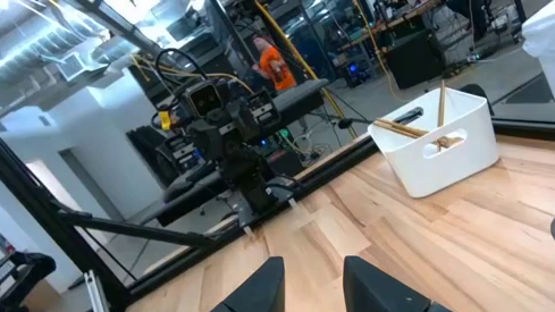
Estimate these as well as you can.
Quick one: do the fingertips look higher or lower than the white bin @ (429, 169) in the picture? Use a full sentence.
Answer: In the picture, the fingertips appear lower than the white bin @ (429, 169).
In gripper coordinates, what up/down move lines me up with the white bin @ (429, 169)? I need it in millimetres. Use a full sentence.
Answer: The up/down move of the end effector in its own frame that lines it up with the white bin @ (429, 169) is 67 millimetres down.
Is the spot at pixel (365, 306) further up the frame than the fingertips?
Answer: No.
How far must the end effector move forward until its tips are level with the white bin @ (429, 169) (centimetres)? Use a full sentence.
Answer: The approach depth from the fingertips to the white bin @ (429, 169) is about 36.7 centimetres.
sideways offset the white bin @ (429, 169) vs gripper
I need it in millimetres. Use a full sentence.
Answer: The side-to-side move that centers the gripper on the white bin @ (429, 169) is 176 millimetres to the right.
